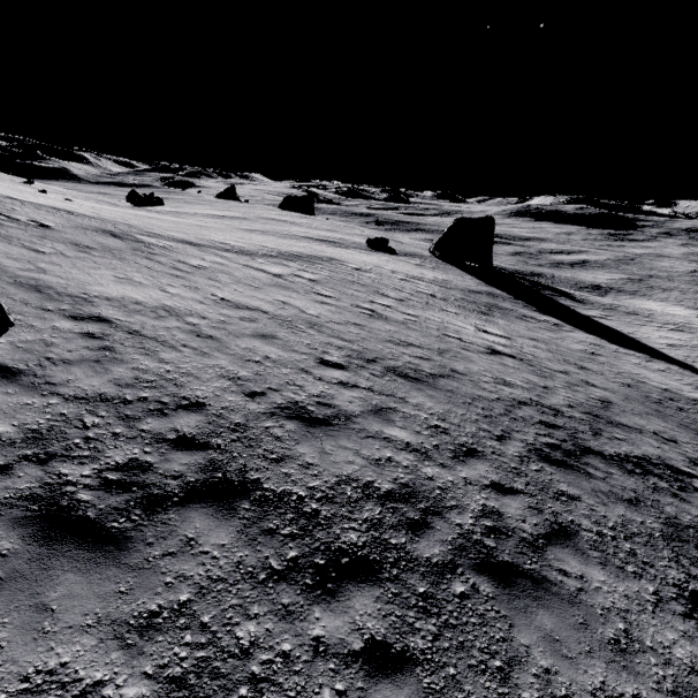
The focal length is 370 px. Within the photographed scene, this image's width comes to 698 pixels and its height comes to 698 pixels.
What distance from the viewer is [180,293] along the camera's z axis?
12.1 meters

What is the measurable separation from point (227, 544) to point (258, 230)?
38.3 metres

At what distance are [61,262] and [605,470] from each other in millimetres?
16503

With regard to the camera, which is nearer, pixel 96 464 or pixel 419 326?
pixel 96 464

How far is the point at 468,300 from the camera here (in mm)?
25191

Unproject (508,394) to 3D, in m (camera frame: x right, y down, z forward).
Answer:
(5.04, 1.44, 11.53)

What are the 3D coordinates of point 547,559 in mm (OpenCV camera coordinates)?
(3220, 3403, 5859)

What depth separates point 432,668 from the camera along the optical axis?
4.08 meters

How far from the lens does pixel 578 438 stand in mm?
10054

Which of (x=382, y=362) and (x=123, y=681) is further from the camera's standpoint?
(x=382, y=362)

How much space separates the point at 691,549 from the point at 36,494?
1116cm

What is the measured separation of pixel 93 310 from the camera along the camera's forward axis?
9365 millimetres

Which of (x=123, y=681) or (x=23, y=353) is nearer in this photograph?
(x=123, y=681)

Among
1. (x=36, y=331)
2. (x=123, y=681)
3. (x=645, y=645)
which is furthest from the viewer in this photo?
(x=36, y=331)

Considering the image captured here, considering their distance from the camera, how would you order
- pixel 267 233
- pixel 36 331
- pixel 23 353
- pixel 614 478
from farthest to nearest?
pixel 267 233 → pixel 614 478 → pixel 36 331 → pixel 23 353

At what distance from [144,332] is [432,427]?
7.30 m

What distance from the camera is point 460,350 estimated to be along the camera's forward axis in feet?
46.5

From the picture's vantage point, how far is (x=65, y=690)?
3.21 metres

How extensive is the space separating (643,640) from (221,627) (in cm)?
566

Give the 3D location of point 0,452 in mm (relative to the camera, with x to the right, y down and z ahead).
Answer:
(-4711, 1397, 5045)

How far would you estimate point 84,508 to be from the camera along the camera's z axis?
467 centimetres

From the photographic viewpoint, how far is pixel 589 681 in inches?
172

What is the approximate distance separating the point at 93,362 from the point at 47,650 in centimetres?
530
